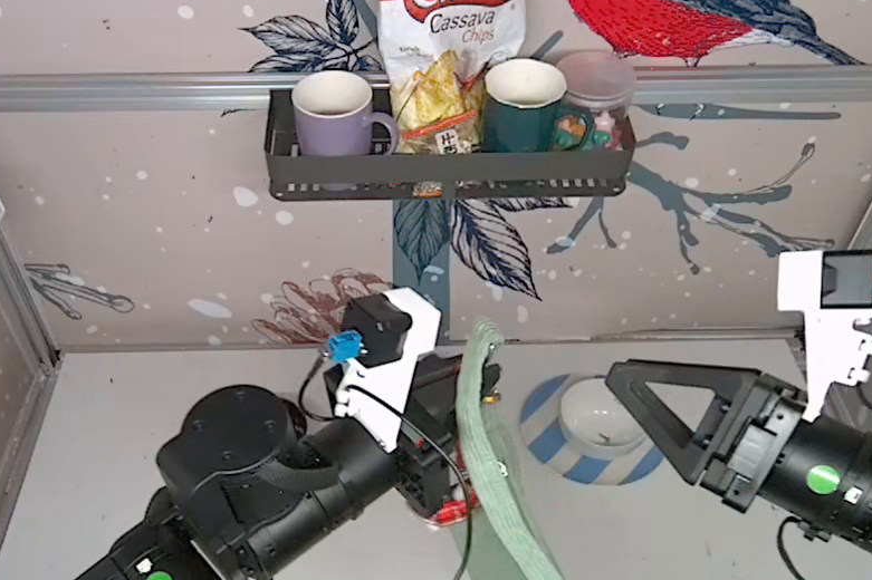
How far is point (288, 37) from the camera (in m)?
0.94
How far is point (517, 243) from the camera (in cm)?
118.7
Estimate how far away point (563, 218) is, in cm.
114.8
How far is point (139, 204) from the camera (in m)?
1.10
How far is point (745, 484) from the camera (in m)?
0.42
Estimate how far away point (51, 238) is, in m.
1.13
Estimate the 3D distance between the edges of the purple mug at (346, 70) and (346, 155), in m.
0.09
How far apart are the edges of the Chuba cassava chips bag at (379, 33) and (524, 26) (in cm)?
16.4
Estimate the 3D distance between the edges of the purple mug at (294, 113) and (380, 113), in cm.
8.8
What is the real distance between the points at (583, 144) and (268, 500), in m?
0.61
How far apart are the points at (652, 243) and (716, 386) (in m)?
0.81
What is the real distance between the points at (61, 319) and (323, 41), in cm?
58.6
